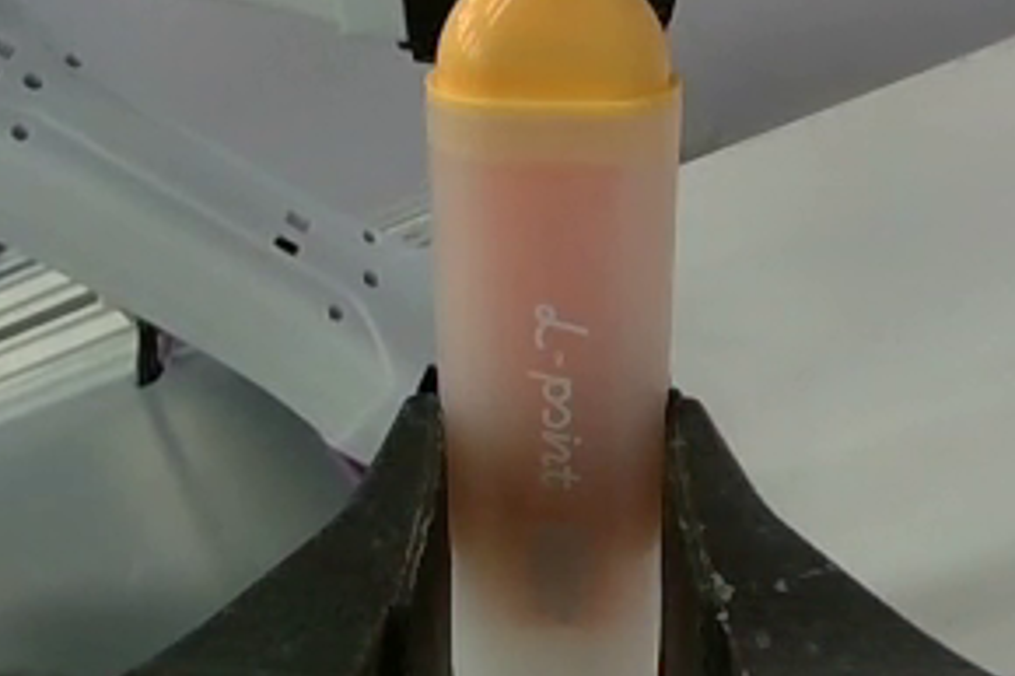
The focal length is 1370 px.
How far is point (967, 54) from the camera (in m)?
0.708
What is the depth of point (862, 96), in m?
0.719
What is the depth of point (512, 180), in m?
0.123
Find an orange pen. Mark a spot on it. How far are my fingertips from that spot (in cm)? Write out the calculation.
Where the fingertips would meet: at (564, 436), depth ≈ 14.9 cm
Orange pen: at (554, 99), depth ≈ 12.0 cm
Forward = object depth − fingertip depth = 12.0 − 14.9 = -2.9 cm
Right of the fingertips ≈ 0.0 cm
Down from the fingertips ≈ -3.3 cm
Total distance = √(forward² + right² + down²) = √((-2.9)² + 0.0² + (-3.3)²) = 4.4 cm
